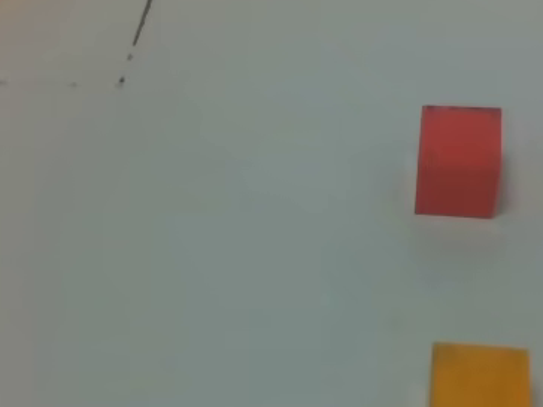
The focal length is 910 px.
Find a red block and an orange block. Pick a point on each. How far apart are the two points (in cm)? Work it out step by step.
Red block: pixel (461, 139), depth: about 44.5 cm
Orange block: pixel (481, 400), depth: about 35.8 cm
Difference in the image plane: about 11.7 cm
Depth difference = 44.5 - 35.8 = 8.7 cm
Distance = sqrt(difference in the image plane^2 + depth difference^2) = sqrt(11.7^2 + 8.7^2) = 14.6 cm
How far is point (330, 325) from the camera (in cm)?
42.4
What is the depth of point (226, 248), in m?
0.453
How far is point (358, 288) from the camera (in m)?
0.438
